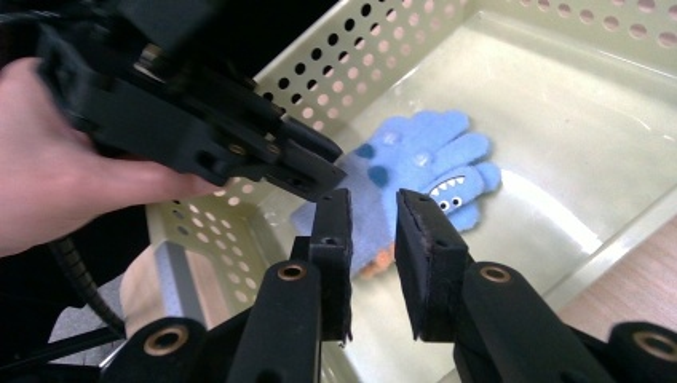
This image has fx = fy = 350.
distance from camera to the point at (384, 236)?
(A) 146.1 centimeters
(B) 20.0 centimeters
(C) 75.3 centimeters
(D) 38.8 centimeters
(B) 20.0 centimeters

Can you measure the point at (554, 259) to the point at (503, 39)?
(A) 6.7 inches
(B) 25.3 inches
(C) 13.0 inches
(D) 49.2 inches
(A) 6.7 inches

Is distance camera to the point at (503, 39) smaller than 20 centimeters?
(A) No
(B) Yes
(A) No

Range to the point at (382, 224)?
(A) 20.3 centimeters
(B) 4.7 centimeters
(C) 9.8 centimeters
(A) 20.3 centimeters

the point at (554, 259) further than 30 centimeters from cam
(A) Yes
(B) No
(B) No

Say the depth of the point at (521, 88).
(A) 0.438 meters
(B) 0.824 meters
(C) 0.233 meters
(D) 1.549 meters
(C) 0.233 meters

